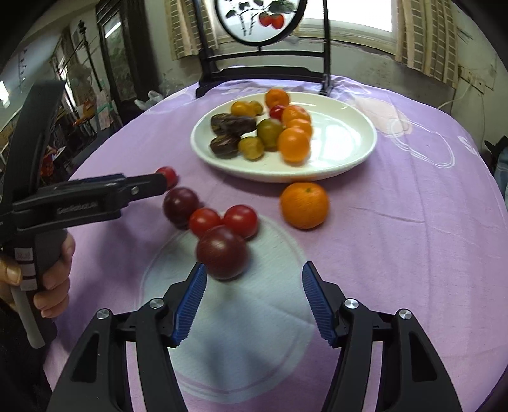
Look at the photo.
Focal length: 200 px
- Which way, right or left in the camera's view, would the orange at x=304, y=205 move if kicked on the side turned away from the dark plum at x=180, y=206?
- Left
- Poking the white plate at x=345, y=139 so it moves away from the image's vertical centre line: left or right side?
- Left
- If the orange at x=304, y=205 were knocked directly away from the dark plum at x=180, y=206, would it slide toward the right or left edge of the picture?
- Right
